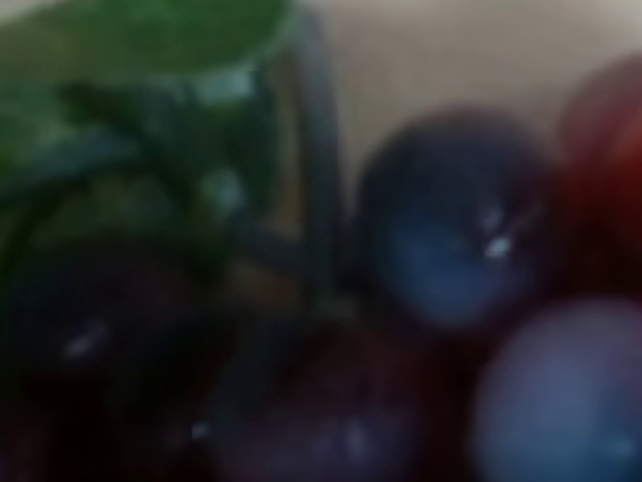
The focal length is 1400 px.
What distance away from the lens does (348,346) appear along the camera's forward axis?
4.01 inches

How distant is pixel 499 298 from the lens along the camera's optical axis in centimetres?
10.3

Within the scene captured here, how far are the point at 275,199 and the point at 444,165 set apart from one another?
0.031m

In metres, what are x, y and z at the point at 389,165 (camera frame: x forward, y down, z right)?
(0.107, -0.006, 0.005)

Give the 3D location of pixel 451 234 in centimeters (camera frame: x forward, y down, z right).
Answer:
(10.2, -0.1, 0.9)

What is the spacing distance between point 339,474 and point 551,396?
1.6cm

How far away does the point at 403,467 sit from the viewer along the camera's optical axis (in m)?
0.101

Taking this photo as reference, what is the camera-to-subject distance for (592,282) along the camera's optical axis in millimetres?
107

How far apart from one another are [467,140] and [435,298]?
0.040ft

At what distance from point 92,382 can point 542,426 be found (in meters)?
0.042

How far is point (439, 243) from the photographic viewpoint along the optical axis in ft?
0.337

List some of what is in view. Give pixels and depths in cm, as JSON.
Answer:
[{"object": "grapes", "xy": [508, 442], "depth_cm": 9.7}]

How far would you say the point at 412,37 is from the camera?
145 millimetres

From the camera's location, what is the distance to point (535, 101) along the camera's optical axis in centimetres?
14.4

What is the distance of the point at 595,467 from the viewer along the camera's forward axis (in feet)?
0.309
